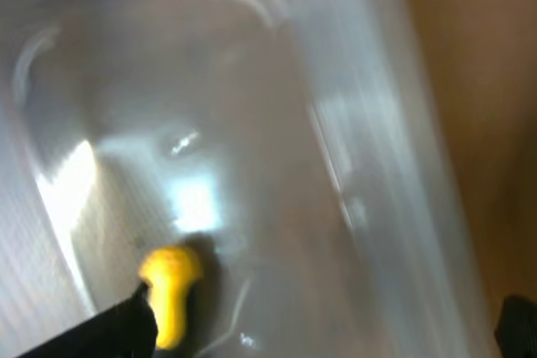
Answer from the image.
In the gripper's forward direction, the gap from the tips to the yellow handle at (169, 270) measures 8.5 centimeters.
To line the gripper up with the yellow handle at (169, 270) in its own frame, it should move 8.3 centimeters left and 4.6 centimeters down.
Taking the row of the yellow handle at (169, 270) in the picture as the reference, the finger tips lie below it.
